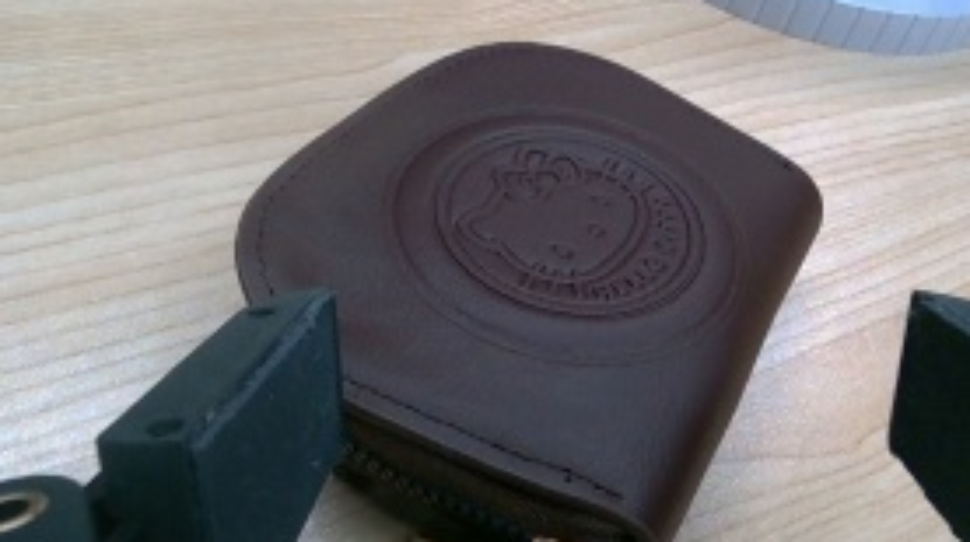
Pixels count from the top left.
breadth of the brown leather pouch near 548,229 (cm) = 9
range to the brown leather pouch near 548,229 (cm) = 13
